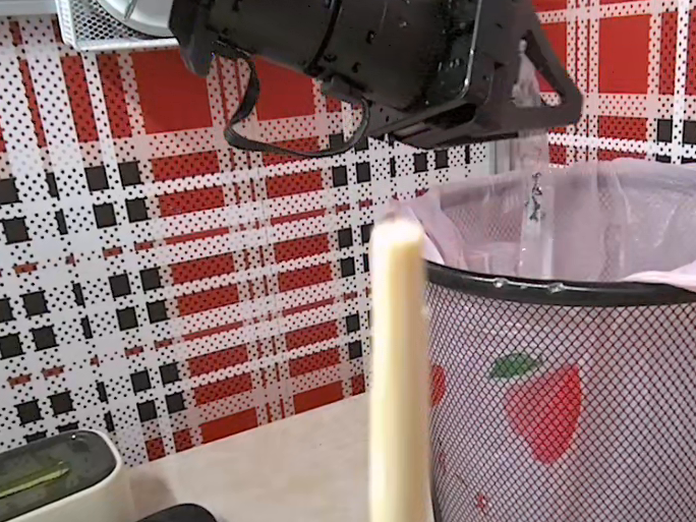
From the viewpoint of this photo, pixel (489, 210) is 48 centimetres away.
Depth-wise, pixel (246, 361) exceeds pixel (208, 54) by 48 centimetres.
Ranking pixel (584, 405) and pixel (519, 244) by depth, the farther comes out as pixel (519, 244).
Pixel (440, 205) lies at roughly 45 centimetres from the camera.
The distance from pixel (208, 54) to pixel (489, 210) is 24 centimetres.
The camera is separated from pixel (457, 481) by 38 centimetres.
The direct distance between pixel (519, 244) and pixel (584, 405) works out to 20 centimetres.
